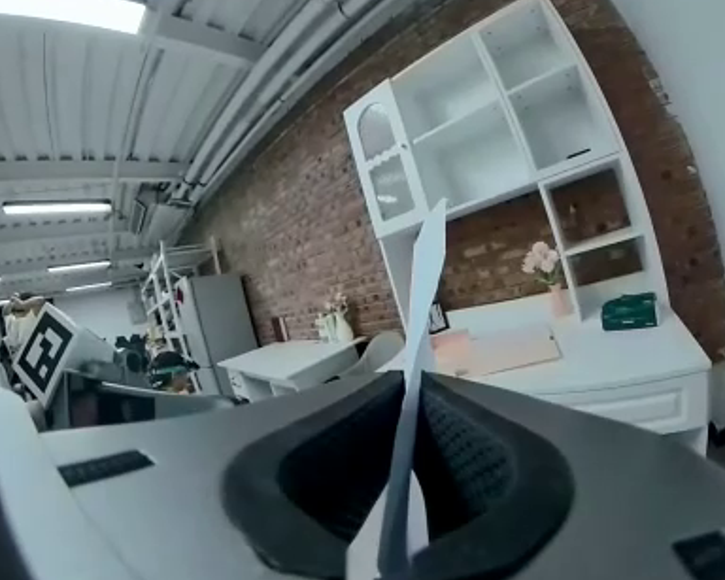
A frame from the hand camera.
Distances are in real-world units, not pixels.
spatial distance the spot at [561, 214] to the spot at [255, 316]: 9.3 feet
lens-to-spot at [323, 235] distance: 6.6 feet
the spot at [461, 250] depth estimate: 4.3 feet
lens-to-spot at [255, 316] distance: 9.8 feet
